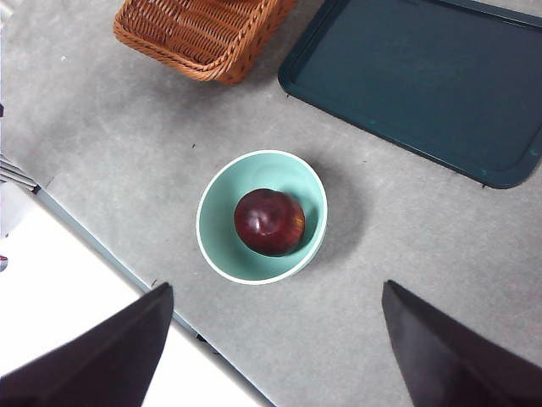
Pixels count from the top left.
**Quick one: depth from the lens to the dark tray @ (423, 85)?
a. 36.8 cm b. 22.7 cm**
a. 36.8 cm

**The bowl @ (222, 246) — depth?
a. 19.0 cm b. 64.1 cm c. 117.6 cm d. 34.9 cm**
d. 34.9 cm

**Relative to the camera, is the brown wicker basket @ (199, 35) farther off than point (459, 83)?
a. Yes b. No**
a. Yes

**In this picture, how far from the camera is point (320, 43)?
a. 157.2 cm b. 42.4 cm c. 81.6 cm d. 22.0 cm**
b. 42.4 cm

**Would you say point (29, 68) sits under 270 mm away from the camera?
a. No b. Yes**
a. No

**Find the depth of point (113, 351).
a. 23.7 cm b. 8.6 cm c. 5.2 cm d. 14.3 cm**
b. 8.6 cm

